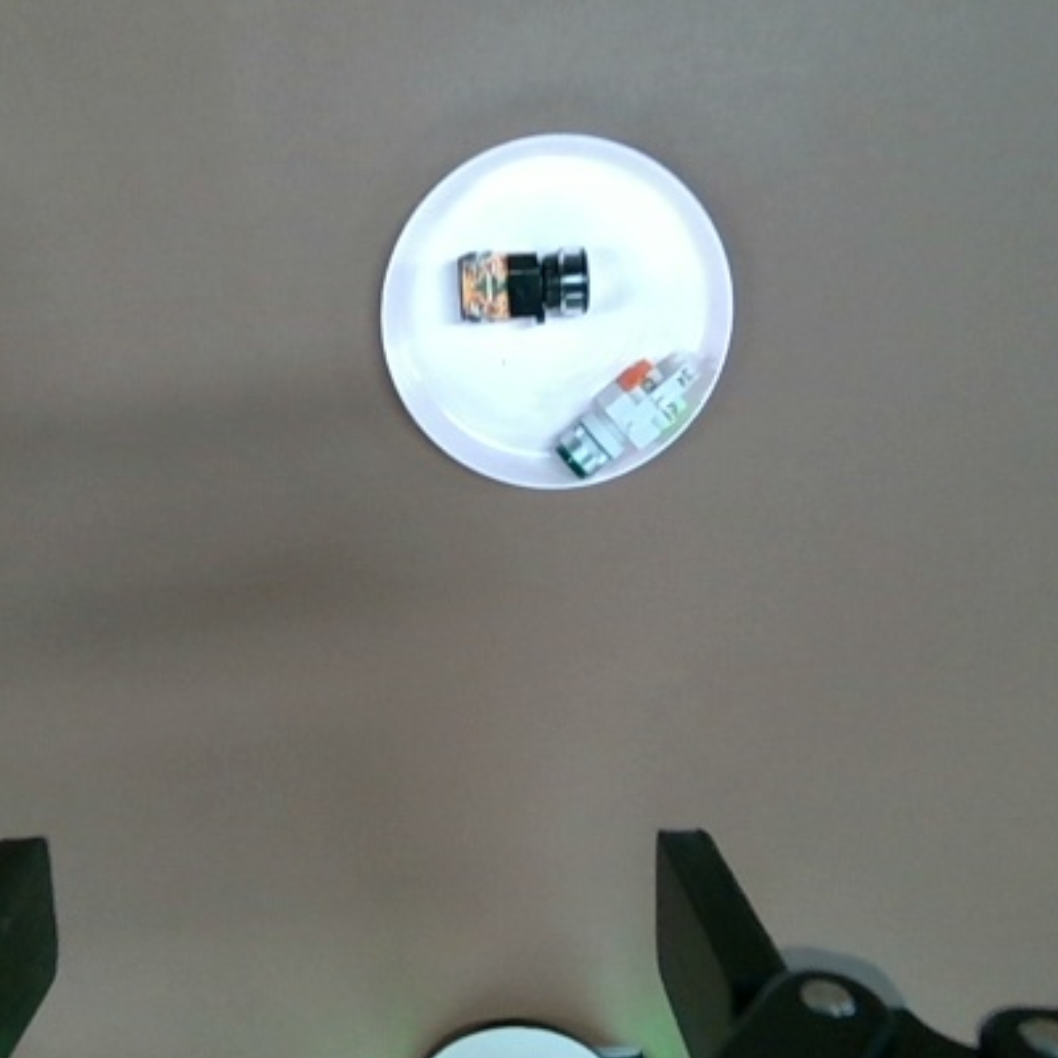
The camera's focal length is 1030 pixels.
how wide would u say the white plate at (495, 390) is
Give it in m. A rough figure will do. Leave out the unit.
0.19
